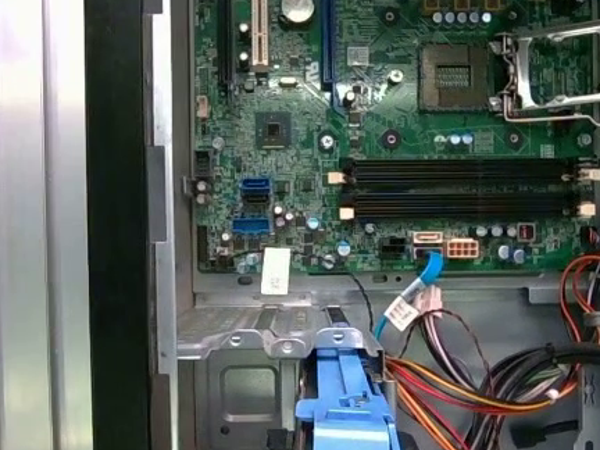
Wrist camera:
what depth is point (314,18) at
(Unit: metres)
about 0.34 m
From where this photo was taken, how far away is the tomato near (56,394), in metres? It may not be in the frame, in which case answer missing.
missing
What's the as-the-crow-flies distance from point (227,268) to point (197,214), in metres?
about 0.04 m
